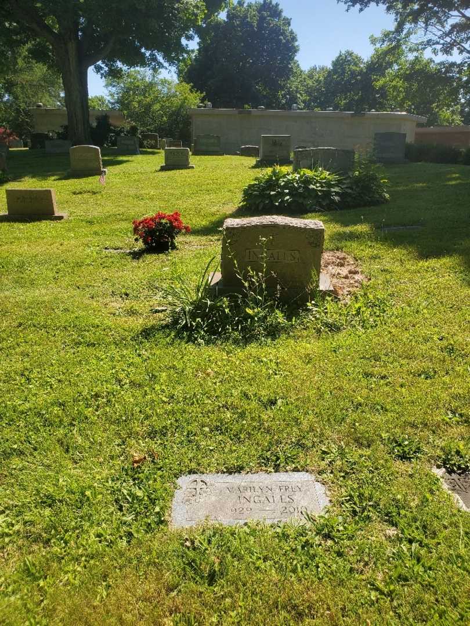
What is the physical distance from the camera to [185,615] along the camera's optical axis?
6.44 feet

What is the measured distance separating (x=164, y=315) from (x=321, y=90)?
58938mm

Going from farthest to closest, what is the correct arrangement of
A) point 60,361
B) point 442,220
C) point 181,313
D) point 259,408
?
point 442,220 → point 181,313 → point 60,361 → point 259,408

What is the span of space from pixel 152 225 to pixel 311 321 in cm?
394

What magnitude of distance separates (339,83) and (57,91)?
36.8 m

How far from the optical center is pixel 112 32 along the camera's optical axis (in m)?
22.4

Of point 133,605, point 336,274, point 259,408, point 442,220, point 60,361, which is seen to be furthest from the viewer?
point 442,220

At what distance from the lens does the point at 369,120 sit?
94.2 feet

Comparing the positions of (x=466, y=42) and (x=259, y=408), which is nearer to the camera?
(x=259, y=408)

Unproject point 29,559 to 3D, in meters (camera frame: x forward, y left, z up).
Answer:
(2.24, 1.01, -1.21)

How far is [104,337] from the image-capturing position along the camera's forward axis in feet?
15.4

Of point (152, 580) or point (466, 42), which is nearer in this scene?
point (152, 580)

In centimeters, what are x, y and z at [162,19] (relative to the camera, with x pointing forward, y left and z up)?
(2173, 345, 1400)

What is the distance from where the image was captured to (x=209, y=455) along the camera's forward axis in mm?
2924

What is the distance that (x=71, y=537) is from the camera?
7.74 ft

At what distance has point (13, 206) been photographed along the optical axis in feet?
35.6

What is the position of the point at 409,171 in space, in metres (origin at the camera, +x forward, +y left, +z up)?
(17.53, -6.71, 5.46)

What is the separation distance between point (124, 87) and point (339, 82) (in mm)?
25228

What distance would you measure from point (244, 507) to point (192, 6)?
25.7 metres

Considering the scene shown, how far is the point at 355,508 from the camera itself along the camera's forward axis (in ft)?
8.11

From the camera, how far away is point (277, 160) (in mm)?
19922

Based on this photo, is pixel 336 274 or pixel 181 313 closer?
pixel 181 313

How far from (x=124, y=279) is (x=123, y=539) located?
4.63 meters
